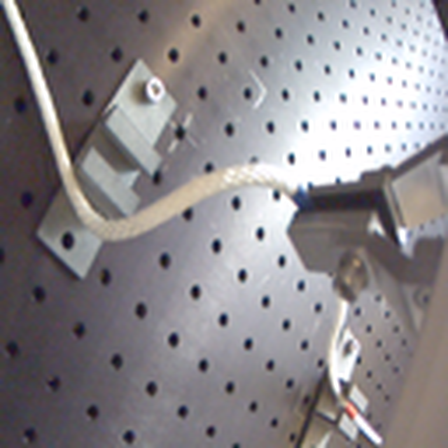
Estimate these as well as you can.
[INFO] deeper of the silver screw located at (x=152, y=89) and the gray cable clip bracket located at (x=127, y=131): silver screw
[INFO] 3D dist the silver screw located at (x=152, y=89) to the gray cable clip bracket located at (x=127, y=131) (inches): 1.5
